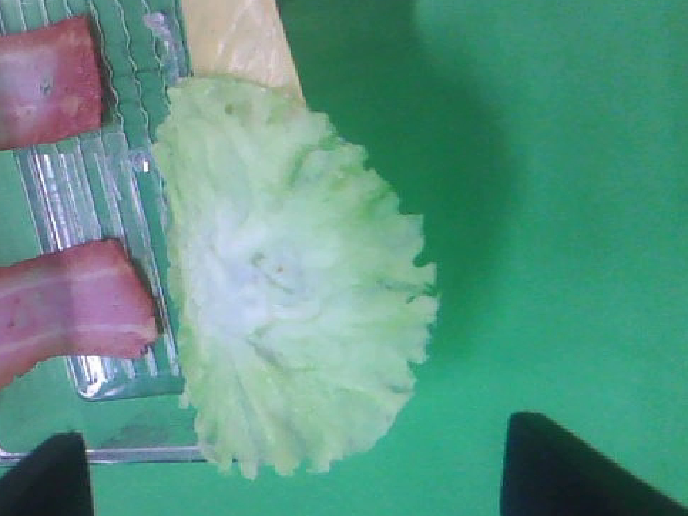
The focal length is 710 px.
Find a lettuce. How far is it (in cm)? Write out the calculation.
Pixel: (284, 280)
Edge pixels: (280, 89), (324, 471)
Apparent size = sqrt((324 - 280)^2 + (471 - 89)^2) = 385 px
True size: about 10.9 cm
Distance = focal length * true size / apparent size = 710 * 10.9 / 385 = 20.1 cm
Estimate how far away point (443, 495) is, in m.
0.257
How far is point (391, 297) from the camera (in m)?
0.192
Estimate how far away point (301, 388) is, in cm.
21.0
